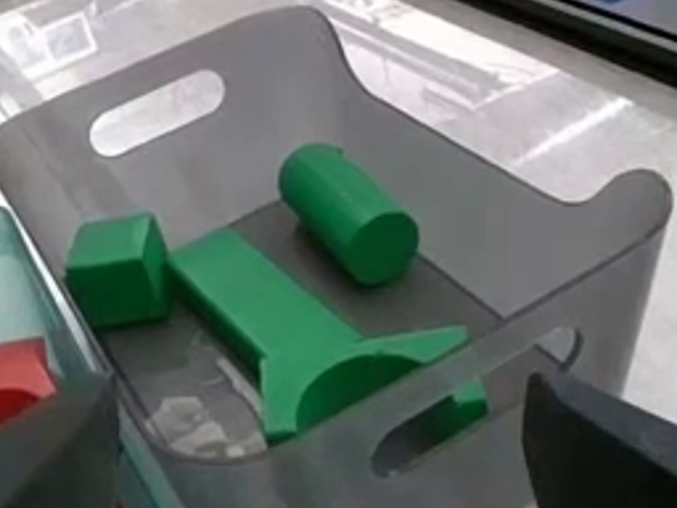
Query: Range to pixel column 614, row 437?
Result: 8.9 cm
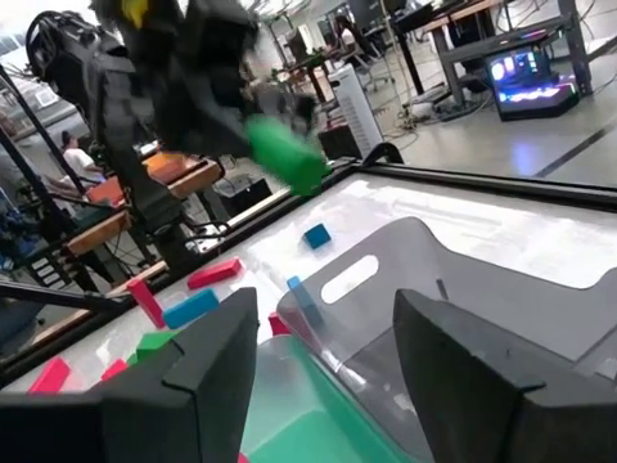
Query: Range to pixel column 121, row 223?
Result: 186.5 cm
